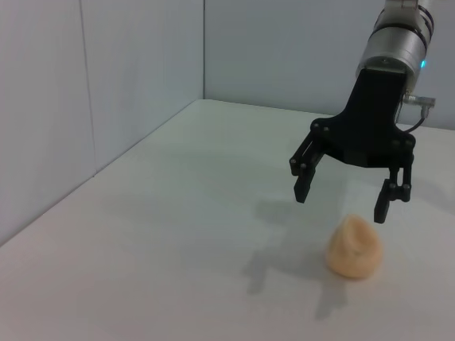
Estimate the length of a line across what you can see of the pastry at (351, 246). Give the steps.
Real span ≈ 5.4 cm
Edge pixels: (332, 237), (381, 261)
Apparent span = √((381 − 332)² + (261 − 237)²) = 55 px
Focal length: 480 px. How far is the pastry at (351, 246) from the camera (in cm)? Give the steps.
Depth = focal length × real span ÷ apparent span = 480 × 5.4 ÷ 55 = 47.1 cm
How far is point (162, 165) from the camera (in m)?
0.695
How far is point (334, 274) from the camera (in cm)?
49.6
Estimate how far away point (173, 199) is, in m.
0.612
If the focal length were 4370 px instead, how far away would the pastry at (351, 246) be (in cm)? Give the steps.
Depth = focal length × real span ÷ apparent span = 4370 × 5.4 ÷ 55 = 429.1 cm
